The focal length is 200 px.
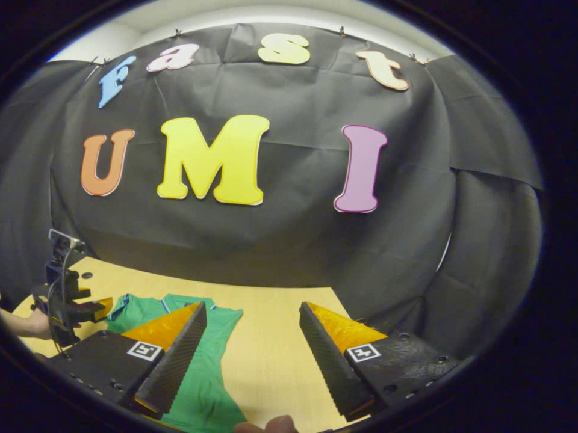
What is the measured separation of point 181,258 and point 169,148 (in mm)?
423

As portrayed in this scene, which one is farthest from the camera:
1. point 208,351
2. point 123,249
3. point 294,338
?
point 123,249

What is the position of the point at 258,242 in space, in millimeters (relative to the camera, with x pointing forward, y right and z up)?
(577, -91, -91)

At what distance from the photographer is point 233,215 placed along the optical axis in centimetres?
54.8

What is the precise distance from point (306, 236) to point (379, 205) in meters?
0.27

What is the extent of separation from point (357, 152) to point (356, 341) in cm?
57.2

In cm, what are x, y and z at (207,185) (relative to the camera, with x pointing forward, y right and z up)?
(52.1, -23.5, 10.5)

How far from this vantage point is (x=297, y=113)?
524mm

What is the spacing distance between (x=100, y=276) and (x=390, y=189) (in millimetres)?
1104

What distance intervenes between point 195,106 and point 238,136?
20.1cm

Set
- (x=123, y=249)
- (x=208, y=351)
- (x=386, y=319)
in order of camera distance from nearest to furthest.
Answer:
(x=208, y=351) → (x=123, y=249) → (x=386, y=319)

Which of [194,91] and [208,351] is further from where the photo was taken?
[194,91]

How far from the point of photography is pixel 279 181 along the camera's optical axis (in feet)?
1.79

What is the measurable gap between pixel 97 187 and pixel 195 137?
0.46 metres

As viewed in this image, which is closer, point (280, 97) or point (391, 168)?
point (280, 97)

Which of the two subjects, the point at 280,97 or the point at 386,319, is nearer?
the point at 280,97

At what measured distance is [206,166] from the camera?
1.674ft

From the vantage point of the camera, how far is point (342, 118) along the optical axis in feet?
1.77

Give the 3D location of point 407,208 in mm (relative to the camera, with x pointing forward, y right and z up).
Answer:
(597, 429, 33)

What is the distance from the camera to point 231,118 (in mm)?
496

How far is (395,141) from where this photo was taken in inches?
21.78

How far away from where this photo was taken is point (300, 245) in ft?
1.98

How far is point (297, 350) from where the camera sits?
14.37 inches
